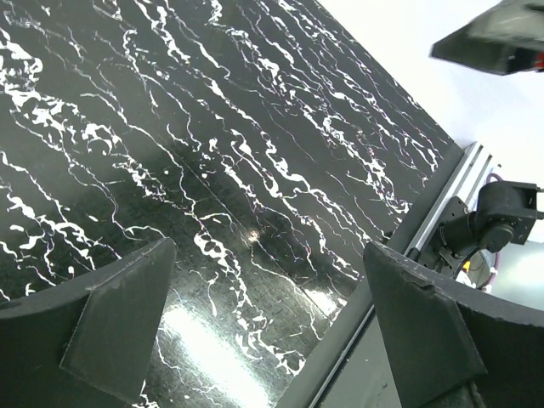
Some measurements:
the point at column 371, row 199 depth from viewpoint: 0.546 meters.
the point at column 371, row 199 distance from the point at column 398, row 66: 0.376 meters.
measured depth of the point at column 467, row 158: 0.710 meters.
